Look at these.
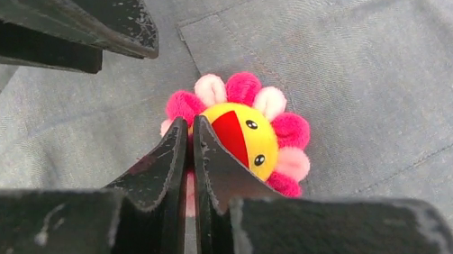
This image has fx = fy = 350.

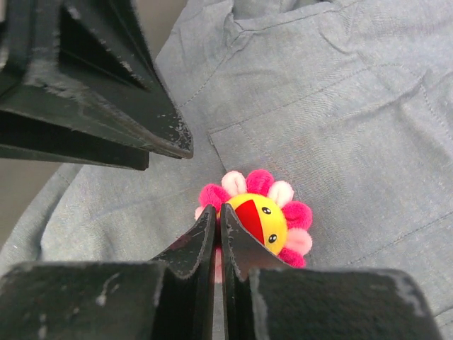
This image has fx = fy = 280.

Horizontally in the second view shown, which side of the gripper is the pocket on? right
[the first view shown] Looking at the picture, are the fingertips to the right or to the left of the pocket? left
